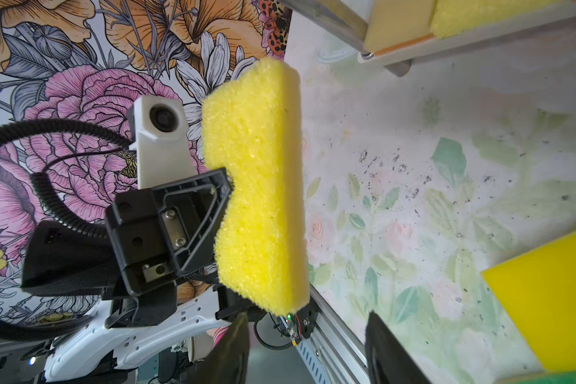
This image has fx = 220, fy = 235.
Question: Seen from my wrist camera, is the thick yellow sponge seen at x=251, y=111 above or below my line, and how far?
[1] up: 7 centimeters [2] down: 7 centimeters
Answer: [1]

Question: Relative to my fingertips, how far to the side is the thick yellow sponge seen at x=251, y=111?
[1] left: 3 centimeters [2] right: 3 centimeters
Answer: [1]

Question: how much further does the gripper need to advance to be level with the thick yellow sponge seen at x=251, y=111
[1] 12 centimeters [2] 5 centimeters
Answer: [2]

